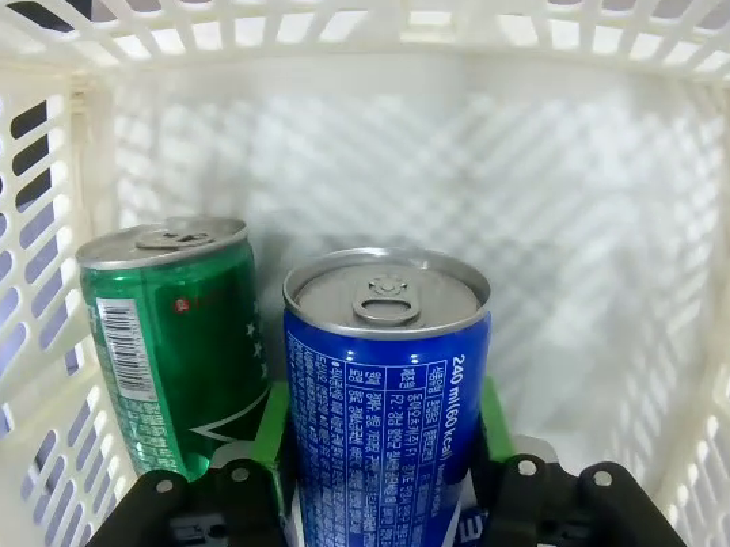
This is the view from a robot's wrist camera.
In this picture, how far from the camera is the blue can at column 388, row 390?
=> approximately 4.2 inches
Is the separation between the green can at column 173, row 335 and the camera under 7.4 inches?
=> yes
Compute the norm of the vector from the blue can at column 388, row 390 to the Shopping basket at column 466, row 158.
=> approximately 3.0 inches
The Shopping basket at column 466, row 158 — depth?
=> approximately 5.7 inches
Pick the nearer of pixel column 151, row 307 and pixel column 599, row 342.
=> pixel column 151, row 307
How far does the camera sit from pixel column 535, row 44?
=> approximately 4.7 inches
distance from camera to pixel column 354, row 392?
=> approximately 4.2 inches
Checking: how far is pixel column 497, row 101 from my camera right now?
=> approximately 5.4 inches
